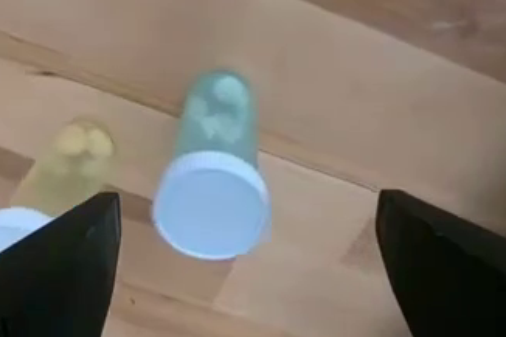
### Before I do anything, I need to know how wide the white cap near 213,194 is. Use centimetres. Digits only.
2.6

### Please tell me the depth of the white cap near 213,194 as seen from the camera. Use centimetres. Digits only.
11.1

